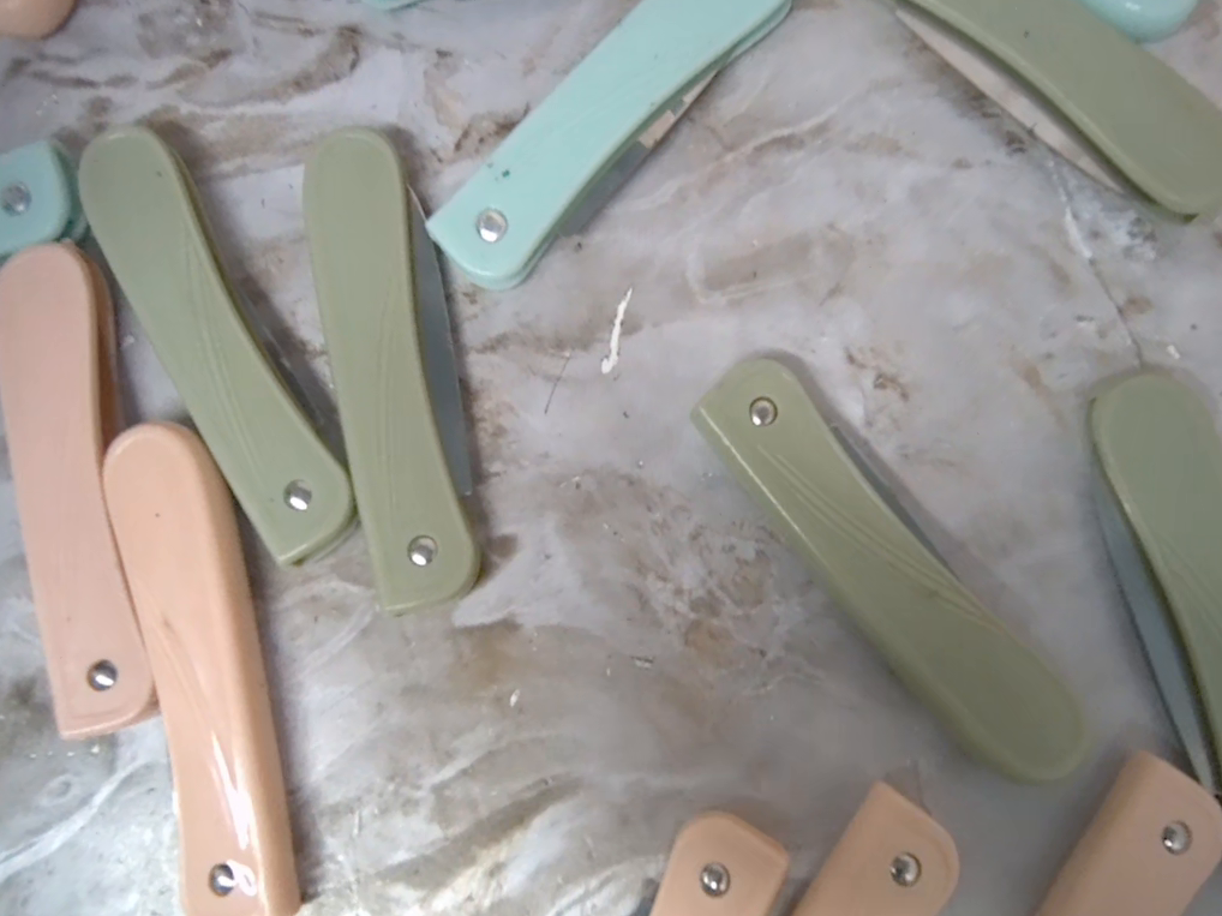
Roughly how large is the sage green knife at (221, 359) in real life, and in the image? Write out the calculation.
Actual size ~ 10.0 cm
Endpoints: (102, 135), (324, 551)
Size in pixels = sqrt((324 - 102)**2 + (551 - 135)**2) = 472 px
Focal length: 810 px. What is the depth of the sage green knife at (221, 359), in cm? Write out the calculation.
Depth = focal length * actual size / size in pixels = 810 * 10.0 / 472 = 17.2 cm
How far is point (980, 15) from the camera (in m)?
0.173
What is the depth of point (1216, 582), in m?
0.158
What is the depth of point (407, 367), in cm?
17.0
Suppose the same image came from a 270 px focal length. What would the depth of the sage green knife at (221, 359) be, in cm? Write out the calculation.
Depth = focal length * actual size / size in pixels = 270 * 10.0 / 472 = 5.7 cm
